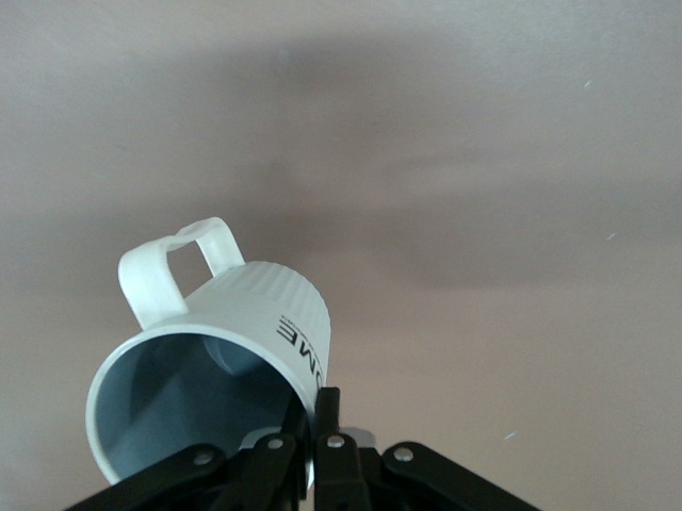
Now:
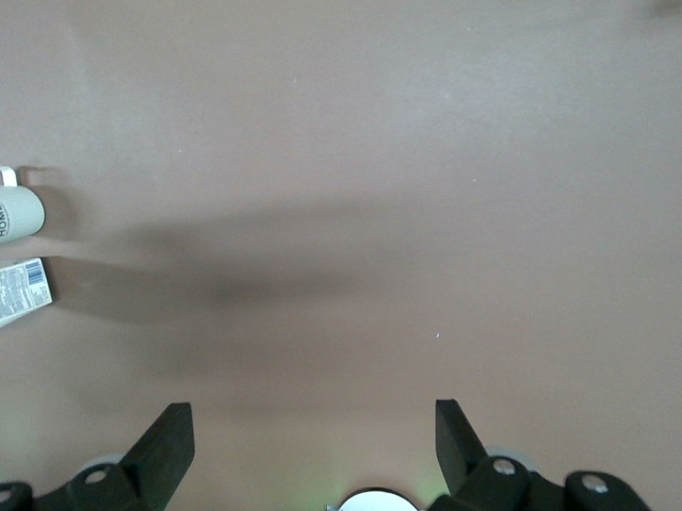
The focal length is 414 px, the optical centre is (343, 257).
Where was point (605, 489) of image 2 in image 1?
on the gripper
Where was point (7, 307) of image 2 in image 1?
out of view
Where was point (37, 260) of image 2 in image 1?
out of view
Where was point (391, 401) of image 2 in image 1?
hidden
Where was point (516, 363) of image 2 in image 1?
[620, 473]
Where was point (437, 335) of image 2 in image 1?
[507, 436]
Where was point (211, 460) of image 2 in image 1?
out of view
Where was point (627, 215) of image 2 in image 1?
out of view
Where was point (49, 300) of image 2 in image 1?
out of view
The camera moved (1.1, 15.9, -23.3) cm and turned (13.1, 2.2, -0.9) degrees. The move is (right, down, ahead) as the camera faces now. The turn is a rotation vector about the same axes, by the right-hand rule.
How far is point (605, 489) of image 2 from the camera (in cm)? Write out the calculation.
Match in image 1: it moves with the camera, so can't triangulate
Estimated depth: about 9.2 cm
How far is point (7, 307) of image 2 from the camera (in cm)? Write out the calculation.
Match in image 1: out of view, so can't triangulate
Estimated depth: about 57.0 cm
